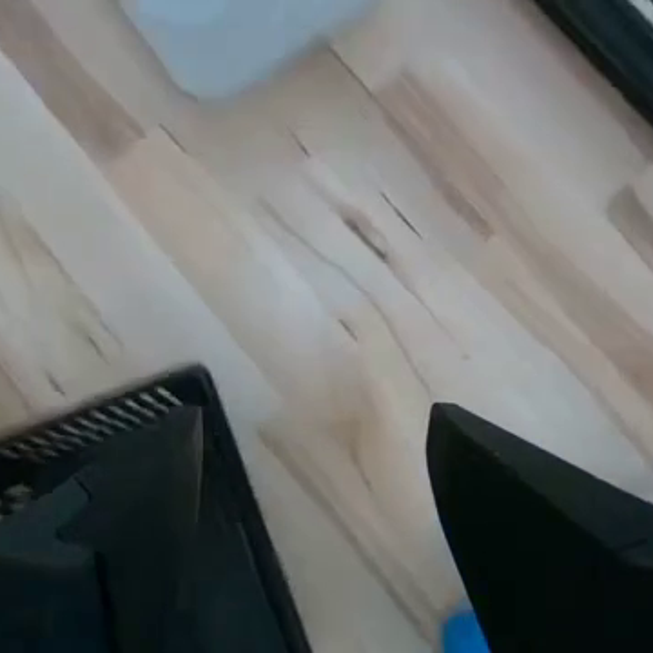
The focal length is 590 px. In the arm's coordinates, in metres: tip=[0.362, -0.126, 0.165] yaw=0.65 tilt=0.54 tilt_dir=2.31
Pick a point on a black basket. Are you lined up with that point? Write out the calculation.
Black basket: pixel (84, 445)
Spot straight below the gripper: (313, 433)
Error right in the picture ≈ -0.101 m
Error up in the picture ≈ -0.005 m
Picture right, in the arm's axes = (cos(yaw), sin(yaw)) = (cos(0.65), sin(0.65)) = (0.796, 0.605)
Picture up, in the arm's axes = (-sin(yaw), cos(yaw)) = (-0.605, 0.796)
Move = error right · picture right + error up · picture up = -0.101 · (0.796, 0.605) + (-0.005) · (-0.605, 0.796) = (-0.077, -0.065) m
Target = tip + move = (0.362, -0.126) + (-0.077, -0.065) = (0.285, -0.191) m
Length of the move = √((-0.077)² + (-0.065)²) = 0.101 m
Lined up (within 0.02 m)? 0.101 ≥ 0.02, so no
